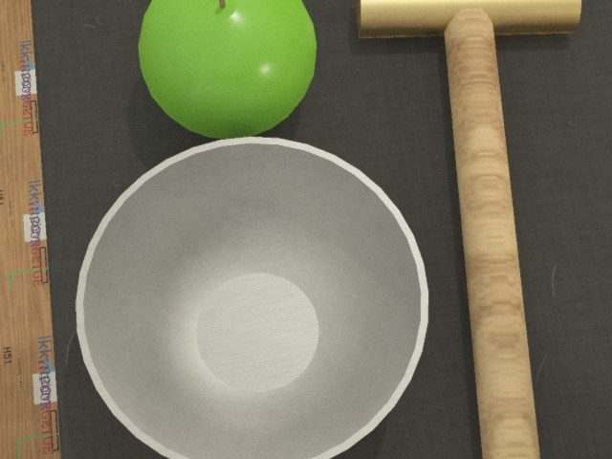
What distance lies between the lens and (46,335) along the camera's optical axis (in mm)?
1270

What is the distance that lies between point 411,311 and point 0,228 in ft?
3.256

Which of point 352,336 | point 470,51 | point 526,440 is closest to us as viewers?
point 526,440

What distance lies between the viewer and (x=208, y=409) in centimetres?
45.2

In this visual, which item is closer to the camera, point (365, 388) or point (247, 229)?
point (365, 388)

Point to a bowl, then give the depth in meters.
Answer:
[251, 303], 0.474 meters

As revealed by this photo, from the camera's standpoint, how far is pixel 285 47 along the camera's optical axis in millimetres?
450

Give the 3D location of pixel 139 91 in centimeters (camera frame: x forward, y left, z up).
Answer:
(51.5, 8.5, 7.0)

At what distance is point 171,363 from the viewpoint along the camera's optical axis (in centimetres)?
45.9

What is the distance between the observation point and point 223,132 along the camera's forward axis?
0.468 m

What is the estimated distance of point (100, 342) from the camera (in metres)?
0.426

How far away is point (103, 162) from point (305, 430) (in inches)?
6.63

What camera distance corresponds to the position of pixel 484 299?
0.455 metres

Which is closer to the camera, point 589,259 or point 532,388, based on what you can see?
point 532,388

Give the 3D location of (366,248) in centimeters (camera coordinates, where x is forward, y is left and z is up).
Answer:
(45.8, -2.7, -0.8)

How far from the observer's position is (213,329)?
1.540 ft

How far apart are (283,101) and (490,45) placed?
11.2 centimetres

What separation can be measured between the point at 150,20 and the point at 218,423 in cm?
18.2
